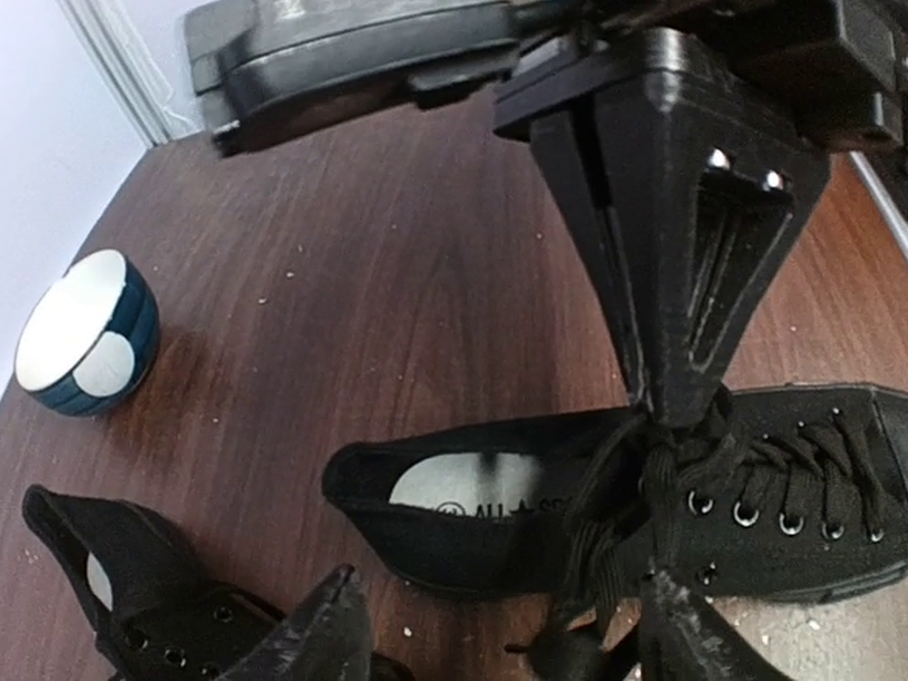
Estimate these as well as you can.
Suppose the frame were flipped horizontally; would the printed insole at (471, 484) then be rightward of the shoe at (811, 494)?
Yes

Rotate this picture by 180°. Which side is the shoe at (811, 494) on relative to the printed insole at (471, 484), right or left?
Left

